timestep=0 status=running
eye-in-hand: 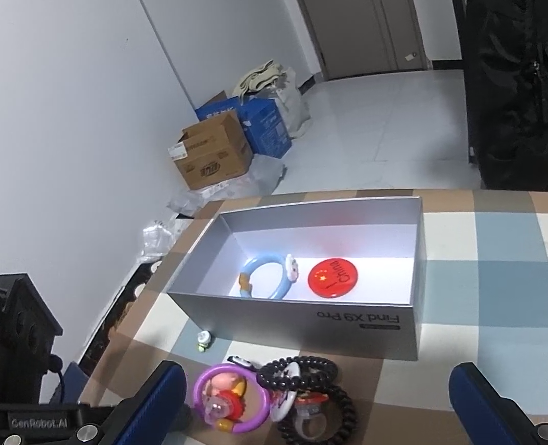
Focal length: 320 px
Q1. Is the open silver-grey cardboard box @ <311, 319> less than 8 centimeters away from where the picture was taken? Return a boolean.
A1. False

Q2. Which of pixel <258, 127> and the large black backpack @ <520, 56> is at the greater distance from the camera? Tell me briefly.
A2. Pixel <258, 127>, I'd say.

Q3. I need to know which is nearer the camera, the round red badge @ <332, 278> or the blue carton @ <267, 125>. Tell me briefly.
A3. The round red badge.

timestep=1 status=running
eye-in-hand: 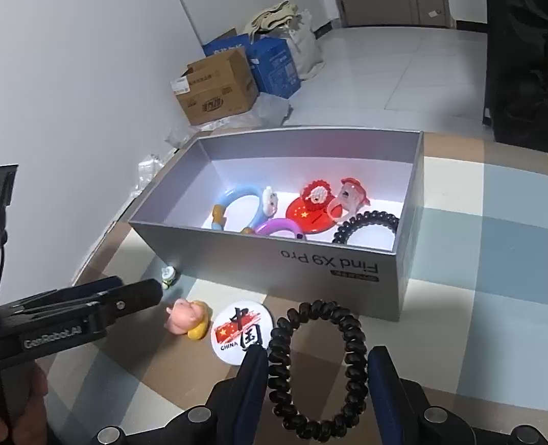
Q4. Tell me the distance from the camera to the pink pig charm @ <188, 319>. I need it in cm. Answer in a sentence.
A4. I'd say 18.9 centimeters.

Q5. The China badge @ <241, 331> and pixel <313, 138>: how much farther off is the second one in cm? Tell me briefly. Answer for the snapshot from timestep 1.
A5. 2.9 centimeters more distance.

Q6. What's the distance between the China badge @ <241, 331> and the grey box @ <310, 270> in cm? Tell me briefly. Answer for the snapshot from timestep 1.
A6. ~6.4 centimeters

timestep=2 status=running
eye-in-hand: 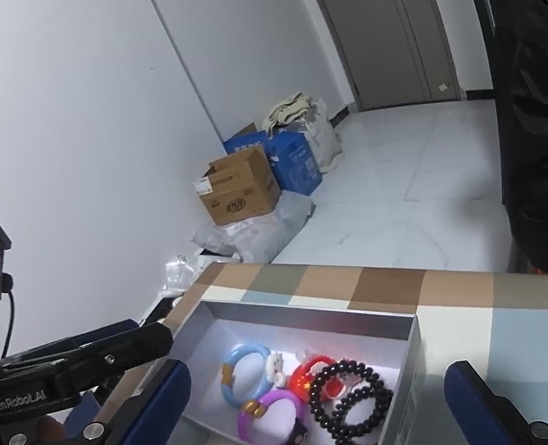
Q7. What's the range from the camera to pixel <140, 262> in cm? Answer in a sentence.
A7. The camera is 108.7 centimeters from pixel <140, 262>.

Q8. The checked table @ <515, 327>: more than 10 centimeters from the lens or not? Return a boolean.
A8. True

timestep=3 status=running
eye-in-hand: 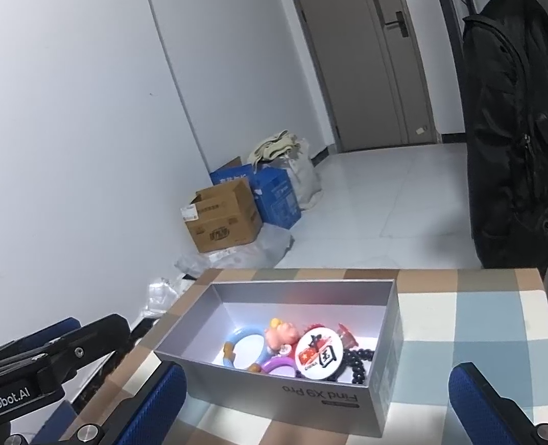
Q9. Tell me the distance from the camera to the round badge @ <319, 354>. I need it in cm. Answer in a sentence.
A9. Its depth is about 22.3 centimeters.

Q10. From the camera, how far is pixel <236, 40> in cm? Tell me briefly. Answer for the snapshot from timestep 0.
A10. Estimated at 161.0 centimeters.

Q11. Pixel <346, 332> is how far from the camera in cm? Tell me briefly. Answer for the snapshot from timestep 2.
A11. Maybe 19.4 centimeters.

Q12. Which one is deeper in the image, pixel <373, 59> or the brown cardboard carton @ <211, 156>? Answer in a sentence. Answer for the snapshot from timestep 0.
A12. Pixel <373, 59> is farther.

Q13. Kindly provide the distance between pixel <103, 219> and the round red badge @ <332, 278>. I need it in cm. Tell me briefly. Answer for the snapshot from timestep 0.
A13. Around 101.6 centimeters, point to point.

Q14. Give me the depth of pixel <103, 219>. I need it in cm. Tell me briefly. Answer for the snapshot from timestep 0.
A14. Somewhere near 101.9 centimeters.

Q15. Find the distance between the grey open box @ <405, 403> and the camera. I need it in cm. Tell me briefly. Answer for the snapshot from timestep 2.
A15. Around 13.4 centimeters.

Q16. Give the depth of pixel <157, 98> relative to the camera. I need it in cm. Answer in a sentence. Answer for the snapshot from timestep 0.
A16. The depth is 119.4 centimeters.

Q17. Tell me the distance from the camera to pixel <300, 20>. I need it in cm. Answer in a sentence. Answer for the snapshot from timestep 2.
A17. Its depth is about 194.4 centimeters.

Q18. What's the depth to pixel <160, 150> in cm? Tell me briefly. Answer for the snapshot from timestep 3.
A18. 125.4 centimeters.

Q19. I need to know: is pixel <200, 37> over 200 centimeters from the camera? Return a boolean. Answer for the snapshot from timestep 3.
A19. False

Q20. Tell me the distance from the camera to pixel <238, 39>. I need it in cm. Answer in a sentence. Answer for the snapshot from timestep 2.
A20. The camera is 149.1 centimeters from pixel <238, 39>.

